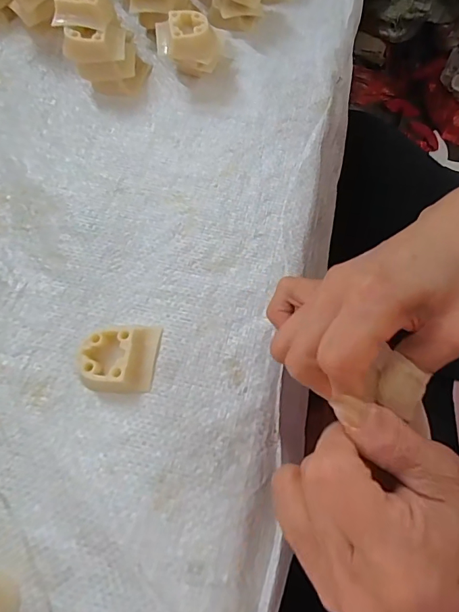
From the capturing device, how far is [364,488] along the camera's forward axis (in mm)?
160

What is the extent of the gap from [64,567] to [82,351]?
4.07 inches

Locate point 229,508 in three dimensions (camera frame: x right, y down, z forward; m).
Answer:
(0.005, 0.100, 0.259)

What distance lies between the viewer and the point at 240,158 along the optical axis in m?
0.32

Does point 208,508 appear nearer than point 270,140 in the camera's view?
Yes

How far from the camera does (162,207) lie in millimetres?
319

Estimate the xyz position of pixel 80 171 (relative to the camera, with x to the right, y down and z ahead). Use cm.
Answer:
(-10.8, -10.7, 33.6)

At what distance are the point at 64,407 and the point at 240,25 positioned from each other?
0.33 meters

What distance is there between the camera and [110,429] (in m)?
0.28

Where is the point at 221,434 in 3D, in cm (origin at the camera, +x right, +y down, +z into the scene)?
(0.0, 6.6, 26.9)

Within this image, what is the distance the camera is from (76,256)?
31.7cm

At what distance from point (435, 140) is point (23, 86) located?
1.06 metres

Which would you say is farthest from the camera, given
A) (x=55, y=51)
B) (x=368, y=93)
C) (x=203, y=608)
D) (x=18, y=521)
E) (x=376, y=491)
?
(x=368, y=93)

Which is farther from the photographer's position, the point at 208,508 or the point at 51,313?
the point at 51,313

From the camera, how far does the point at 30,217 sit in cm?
33.2

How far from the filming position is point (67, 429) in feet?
0.94

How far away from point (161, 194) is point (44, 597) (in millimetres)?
230

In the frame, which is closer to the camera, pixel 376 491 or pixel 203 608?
pixel 376 491

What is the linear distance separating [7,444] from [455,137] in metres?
1.19

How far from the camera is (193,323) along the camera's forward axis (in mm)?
290

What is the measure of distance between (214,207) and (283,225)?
52 mm

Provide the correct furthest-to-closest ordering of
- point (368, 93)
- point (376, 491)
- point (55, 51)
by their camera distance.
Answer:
point (368, 93) > point (55, 51) > point (376, 491)

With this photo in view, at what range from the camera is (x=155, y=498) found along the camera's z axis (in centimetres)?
26.7
